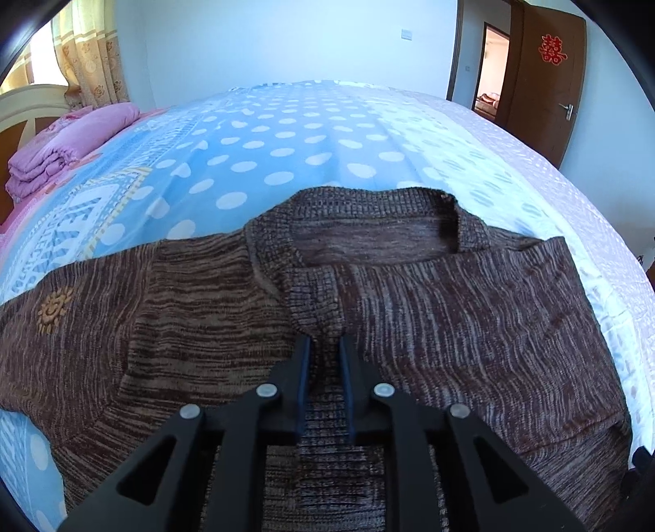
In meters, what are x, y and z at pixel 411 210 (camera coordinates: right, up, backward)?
(0.073, 0.054, -0.184)

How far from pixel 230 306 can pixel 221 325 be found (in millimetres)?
13

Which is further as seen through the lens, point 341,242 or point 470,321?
point 341,242

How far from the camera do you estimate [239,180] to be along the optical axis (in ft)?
0.813

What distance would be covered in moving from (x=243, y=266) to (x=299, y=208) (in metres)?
0.058

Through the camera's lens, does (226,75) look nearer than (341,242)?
No

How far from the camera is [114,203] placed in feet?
0.746

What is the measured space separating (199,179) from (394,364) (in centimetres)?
27.5

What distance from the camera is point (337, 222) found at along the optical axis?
18.1 cm

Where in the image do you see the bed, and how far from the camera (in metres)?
(286, 135), 0.336 metres

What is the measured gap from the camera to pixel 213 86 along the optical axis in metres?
1.406

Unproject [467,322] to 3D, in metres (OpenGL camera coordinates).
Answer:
(0.086, -0.025, -0.127)

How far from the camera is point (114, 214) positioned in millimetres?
212

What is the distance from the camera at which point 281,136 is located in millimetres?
334

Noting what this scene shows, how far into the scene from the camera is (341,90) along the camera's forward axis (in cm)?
68.2

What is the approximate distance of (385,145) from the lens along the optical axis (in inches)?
11.73

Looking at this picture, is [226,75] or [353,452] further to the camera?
[226,75]

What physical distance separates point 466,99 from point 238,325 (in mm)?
4501
